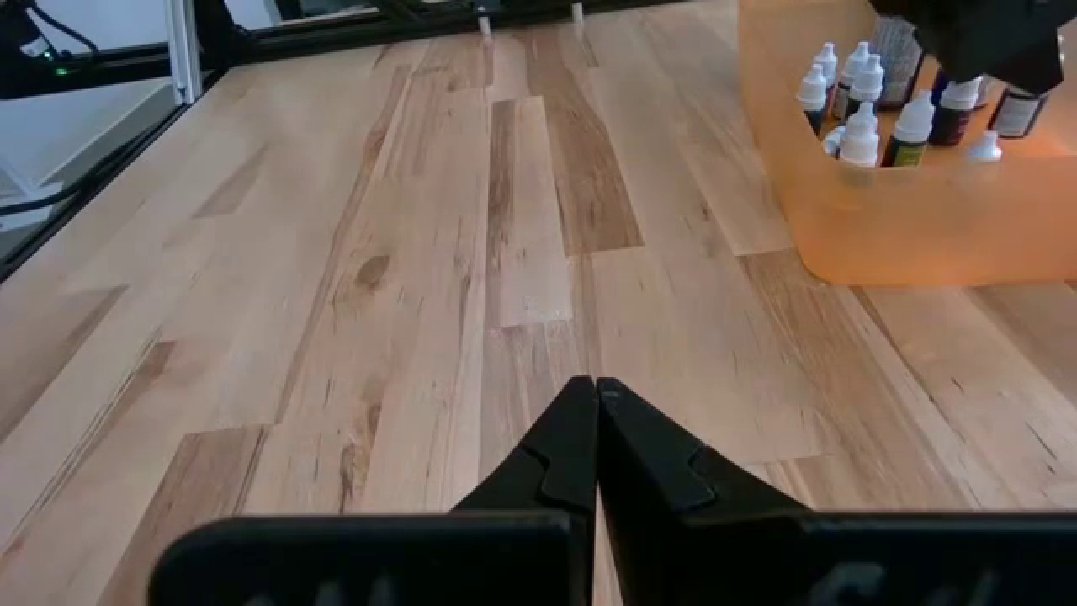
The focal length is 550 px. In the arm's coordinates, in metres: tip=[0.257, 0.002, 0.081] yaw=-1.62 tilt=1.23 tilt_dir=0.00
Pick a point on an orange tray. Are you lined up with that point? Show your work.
Orange tray: at (951, 221)
Going straight down, the gripper lands at: (617, 596)
Offset right in the picture ≈ 0.157 m
Offset up in the picture ≈ 0.129 m
Picture right, in the arm's axes = (cos(yaw), sin(yaw)) = (cos(-1.62), sin(-1.62)) = (-0.049, -0.999)
Picture up, in the arm's axes = (-sin(yaw), cos(yaw)) = (0.999, -0.049)
Move = offset right * picture right + offset up * picture up = 0.157 * (-0.049, -0.999) + 0.129 * (0.999, -0.049) = (0.121, -0.163) m
Target = tip + move = (0.257, 0.002) + (0.121, -0.163) = (0.378, -0.161) m
Distance to move = sqrt(0.121^2 + (-0.163)^2) = 0.203 m
Lined up (within 0.02 m)? 0.203 >= 0.02, so no
